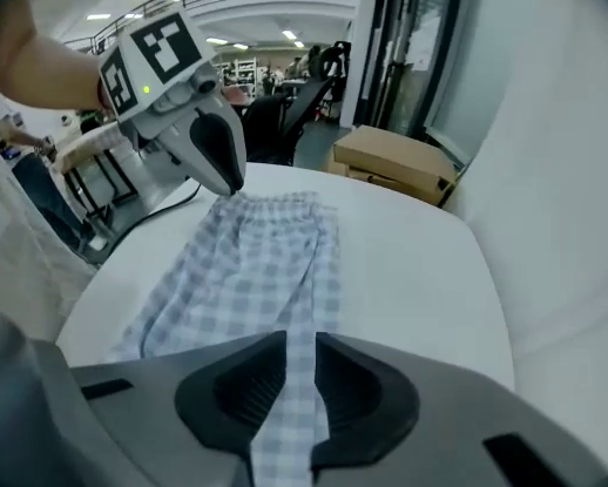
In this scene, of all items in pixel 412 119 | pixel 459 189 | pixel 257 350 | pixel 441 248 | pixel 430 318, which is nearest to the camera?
pixel 257 350

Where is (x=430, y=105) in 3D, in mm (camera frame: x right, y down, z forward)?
(792, -875, 812)

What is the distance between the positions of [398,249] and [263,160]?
1.560 feet

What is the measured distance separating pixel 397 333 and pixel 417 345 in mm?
27

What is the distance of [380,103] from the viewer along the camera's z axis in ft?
5.072

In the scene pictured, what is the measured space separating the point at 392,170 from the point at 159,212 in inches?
18.61

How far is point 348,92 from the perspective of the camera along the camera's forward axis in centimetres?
259.9

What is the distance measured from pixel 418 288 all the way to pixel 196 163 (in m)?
0.297

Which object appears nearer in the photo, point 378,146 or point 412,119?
point 378,146

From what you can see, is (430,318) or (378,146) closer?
(430,318)

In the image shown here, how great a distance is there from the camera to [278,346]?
0.314ft

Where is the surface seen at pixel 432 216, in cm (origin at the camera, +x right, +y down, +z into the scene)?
(25.8, -5.5, 31.0)

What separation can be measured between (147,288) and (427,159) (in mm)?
585

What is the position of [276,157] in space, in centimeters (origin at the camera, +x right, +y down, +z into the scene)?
(-9.0, -28.1, 54.6)

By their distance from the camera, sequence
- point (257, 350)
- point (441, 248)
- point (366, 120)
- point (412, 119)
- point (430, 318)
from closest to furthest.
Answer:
point (257, 350) → point (430, 318) → point (441, 248) → point (412, 119) → point (366, 120)

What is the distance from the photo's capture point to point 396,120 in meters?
1.371

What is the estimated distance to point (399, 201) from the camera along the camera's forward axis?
12.91 inches

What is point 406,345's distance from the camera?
0.511 feet

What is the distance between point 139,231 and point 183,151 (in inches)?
6.73

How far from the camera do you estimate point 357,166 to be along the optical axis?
0.407 m

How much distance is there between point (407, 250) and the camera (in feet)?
0.795

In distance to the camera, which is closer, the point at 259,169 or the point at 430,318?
the point at 430,318

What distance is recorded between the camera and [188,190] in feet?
0.950
